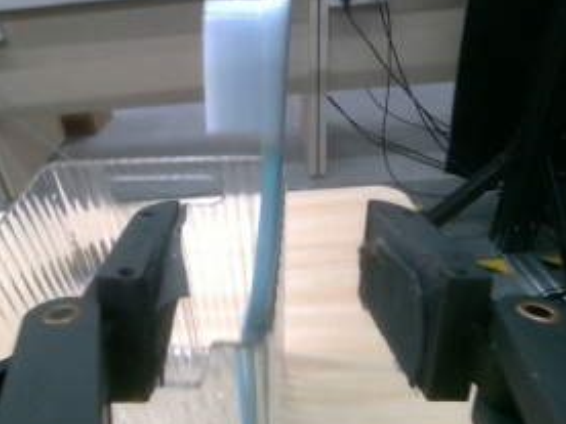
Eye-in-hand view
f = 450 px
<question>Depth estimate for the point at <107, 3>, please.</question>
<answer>116.9 cm</answer>
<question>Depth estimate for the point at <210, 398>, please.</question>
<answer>13.6 cm</answer>
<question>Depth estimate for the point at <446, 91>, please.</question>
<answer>167.5 cm</answer>
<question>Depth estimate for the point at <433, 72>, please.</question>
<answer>136.6 cm</answer>
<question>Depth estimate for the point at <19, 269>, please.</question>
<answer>16.9 cm</answer>
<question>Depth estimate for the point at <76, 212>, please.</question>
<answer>19.9 cm</answer>
